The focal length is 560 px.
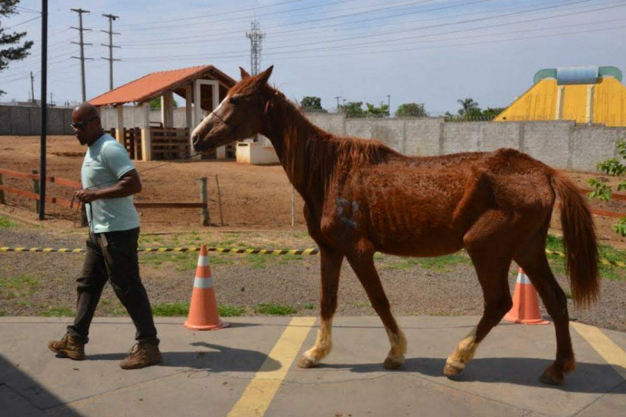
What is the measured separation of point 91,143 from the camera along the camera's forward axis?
4.46 meters

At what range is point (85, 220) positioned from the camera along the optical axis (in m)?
12.3

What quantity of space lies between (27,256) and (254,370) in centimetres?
599

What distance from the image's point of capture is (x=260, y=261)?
28.0ft

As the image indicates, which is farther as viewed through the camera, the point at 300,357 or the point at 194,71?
the point at 194,71

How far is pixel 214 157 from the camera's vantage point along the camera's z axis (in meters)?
29.4

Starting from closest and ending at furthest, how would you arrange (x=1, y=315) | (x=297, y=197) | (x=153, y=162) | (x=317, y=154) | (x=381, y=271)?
(x=317, y=154) < (x=1, y=315) < (x=381, y=271) < (x=297, y=197) < (x=153, y=162)

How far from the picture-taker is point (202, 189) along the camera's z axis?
13.3 metres

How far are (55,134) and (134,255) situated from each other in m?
50.3

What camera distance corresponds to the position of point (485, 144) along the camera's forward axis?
2988 cm

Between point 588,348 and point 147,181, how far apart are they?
56.3 feet

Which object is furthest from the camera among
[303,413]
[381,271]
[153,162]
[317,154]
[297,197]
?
[153,162]

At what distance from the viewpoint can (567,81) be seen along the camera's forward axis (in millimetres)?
40219

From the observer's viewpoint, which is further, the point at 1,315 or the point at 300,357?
the point at 1,315

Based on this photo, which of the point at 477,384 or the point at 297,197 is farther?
the point at 297,197

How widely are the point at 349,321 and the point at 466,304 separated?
1.57m

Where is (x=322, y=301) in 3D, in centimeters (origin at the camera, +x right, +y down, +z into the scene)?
(8, 75, 456)

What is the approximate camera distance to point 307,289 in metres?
6.93

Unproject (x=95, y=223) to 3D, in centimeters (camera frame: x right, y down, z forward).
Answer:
(-169, 12, 437)

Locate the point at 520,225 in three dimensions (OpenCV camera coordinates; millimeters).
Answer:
(1423, 120, 3861)

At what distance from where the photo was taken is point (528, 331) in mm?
5184

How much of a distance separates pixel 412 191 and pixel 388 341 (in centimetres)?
155

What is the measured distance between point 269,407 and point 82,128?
2529 millimetres
